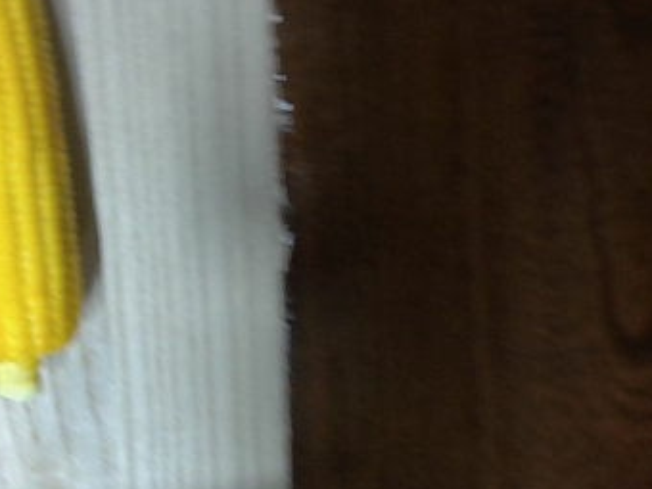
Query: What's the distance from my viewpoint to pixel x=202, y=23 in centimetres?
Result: Around 29 centimetres
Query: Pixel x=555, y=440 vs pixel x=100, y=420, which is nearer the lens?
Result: Pixel x=555, y=440
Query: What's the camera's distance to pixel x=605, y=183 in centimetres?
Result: Around 25 centimetres
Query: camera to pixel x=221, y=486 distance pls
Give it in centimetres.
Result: Around 31 centimetres
